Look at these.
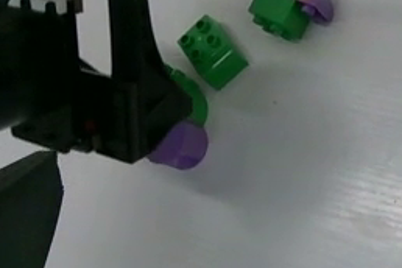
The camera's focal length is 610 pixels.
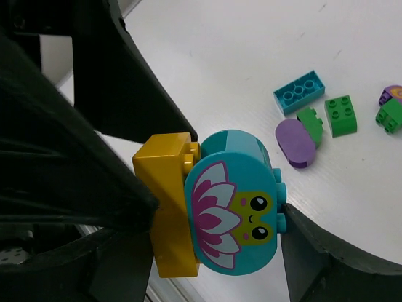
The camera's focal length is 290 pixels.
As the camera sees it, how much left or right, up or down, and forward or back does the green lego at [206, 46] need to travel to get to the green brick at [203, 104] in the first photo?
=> 0.3 cm left; 4.4 cm down; 0.6 cm forward.
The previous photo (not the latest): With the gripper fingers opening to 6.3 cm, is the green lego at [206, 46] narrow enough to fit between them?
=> Yes.
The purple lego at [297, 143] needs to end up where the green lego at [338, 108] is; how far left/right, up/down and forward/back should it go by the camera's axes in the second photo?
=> 5.7 cm right; 4.7 cm up; 0.9 cm forward.
